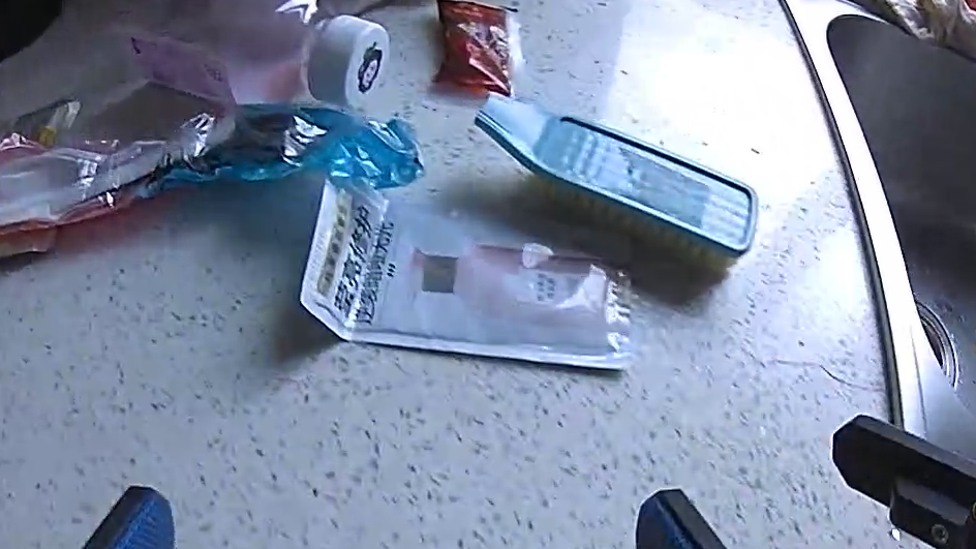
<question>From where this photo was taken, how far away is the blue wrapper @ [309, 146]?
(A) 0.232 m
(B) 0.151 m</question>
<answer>(A) 0.232 m</answer>
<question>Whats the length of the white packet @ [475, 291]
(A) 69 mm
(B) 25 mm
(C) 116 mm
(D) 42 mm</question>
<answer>(C) 116 mm</answer>
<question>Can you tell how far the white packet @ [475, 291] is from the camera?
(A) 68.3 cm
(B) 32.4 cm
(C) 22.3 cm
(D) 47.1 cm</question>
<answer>(C) 22.3 cm</answer>
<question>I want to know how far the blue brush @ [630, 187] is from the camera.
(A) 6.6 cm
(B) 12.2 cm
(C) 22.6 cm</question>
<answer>(C) 22.6 cm</answer>
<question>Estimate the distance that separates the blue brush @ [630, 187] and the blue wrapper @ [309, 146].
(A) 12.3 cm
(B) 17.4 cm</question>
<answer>(A) 12.3 cm</answer>
